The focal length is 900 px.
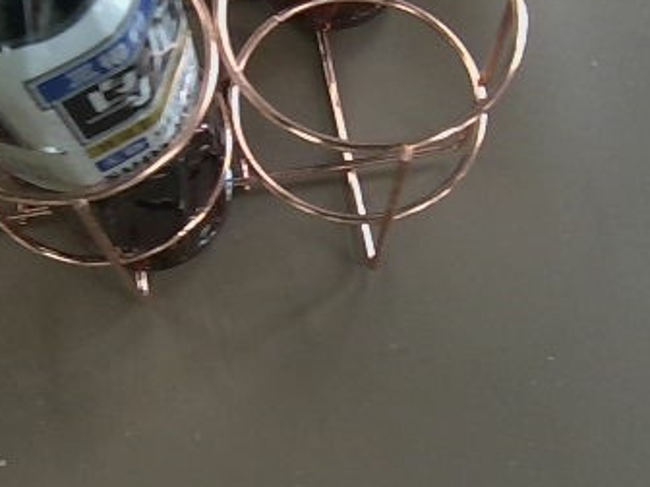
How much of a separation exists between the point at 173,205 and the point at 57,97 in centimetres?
10.1

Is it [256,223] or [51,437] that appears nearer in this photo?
[51,437]

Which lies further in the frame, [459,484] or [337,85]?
[337,85]

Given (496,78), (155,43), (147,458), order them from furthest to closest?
(496,78), (147,458), (155,43)

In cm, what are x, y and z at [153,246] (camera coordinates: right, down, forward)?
(-5.6, 0.1, 29.4)

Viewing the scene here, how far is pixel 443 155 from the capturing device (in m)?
0.366

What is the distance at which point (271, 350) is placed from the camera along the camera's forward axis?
33.9 centimetres

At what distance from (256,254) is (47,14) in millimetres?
187

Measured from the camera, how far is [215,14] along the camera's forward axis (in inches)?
9.76

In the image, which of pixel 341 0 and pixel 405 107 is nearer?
pixel 341 0

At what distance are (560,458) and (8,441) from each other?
200 millimetres

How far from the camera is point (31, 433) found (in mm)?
326

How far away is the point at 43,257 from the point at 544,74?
21.7 cm

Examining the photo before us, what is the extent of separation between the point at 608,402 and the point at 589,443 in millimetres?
17

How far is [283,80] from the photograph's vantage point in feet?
1.224

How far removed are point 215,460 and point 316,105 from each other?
14.7 centimetres

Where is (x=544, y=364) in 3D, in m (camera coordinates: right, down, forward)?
(0.082, 0.045, 0.342)

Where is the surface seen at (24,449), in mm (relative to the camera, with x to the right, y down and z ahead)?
(-109, 75, 324)

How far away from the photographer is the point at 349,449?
329 millimetres

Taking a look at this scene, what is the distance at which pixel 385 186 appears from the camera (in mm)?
361

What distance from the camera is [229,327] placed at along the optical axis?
34.1cm

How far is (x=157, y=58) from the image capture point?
0.204 m

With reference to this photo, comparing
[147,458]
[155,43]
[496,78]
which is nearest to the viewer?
[155,43]
